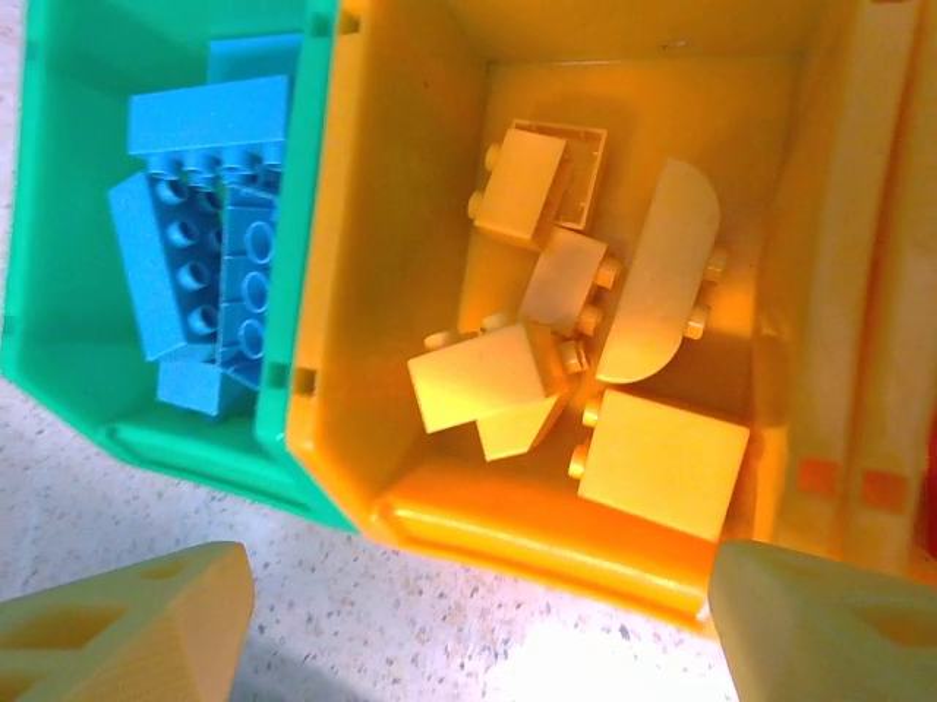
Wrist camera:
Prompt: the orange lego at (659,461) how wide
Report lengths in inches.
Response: Looks like 1.5 in.

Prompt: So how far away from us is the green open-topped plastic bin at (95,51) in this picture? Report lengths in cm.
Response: I'd say 19.1 cm.

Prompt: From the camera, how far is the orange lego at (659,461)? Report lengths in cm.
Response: The camera is 15.4 cm from the orange lego at (659,461).

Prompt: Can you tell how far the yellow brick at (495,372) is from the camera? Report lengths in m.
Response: I'd estimate 0.137 m.

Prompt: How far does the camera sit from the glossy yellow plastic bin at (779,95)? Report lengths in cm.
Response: It's about 17.0 cm away.

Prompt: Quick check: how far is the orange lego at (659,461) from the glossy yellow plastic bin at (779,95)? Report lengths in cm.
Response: 11.5 cm or so.

